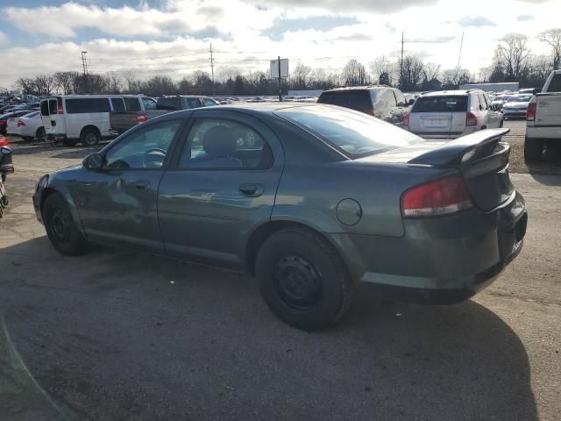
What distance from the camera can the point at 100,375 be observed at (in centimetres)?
294

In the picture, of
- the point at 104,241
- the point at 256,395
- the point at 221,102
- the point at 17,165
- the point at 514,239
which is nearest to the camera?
the point at 256,395

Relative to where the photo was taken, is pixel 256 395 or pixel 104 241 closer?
pixel 256 395

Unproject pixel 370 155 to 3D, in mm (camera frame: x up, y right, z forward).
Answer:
(383, 628, 3371)

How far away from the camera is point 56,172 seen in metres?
5.22

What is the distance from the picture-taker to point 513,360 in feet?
9.62

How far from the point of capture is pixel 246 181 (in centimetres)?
348

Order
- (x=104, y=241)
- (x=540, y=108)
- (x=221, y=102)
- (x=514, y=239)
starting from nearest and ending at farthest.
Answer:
(x=514, y=239) → (x=104, y=241) → (x=540, y=108) → (x=221, y=102)

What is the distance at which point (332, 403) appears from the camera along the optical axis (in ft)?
8.61

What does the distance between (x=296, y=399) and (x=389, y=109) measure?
11244 millimetres

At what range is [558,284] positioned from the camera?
398cm

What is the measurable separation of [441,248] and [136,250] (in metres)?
2.80

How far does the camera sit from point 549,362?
2895 millimetres

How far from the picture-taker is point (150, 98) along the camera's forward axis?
20453 millimetres

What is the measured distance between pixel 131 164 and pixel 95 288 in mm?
1163

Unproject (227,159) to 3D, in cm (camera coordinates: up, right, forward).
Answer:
(40, -41, 375)

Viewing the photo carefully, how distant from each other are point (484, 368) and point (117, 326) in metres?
2.52

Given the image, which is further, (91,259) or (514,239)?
(91,259)

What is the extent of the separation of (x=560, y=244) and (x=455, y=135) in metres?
6.69

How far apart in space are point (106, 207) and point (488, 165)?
3278mm

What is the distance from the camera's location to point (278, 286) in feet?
11.3

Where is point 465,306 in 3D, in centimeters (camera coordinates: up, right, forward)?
(-73, 141, 369)

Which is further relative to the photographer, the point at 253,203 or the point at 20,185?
the point at 20,185
